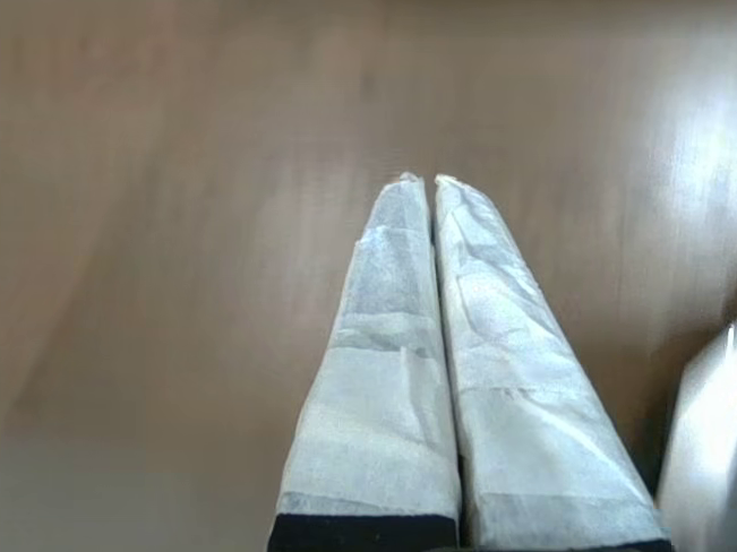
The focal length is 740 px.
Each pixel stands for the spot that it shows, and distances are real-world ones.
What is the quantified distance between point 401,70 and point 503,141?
0.525ft

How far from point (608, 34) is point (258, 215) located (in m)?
0.492

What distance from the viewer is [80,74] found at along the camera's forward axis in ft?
3.393

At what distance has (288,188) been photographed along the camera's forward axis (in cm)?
96.3

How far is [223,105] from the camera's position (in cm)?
98.5

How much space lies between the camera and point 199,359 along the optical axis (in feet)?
3.233

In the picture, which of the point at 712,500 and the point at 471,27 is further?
the point at 471,27

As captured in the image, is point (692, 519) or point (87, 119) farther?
point (87, 119)

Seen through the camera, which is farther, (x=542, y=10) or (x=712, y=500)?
(x=542, y=10)

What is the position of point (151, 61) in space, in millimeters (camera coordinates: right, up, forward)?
(-303, 299, 1010)

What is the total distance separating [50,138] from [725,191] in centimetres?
89.3

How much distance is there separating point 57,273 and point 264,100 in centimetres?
38.4

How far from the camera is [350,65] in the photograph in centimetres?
94.7

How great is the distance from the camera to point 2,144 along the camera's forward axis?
106.2 cm

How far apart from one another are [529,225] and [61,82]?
0.686 meters

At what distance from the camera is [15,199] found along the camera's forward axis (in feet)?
3.459

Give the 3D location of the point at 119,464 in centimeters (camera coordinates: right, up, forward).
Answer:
(-33.8, -25.4, 100.8)

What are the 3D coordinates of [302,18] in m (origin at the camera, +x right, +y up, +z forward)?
(-0.088, 0.342, 0.963)

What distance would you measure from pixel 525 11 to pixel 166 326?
61.8 cm

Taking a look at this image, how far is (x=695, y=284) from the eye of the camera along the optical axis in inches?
33.68

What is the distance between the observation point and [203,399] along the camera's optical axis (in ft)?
3.228
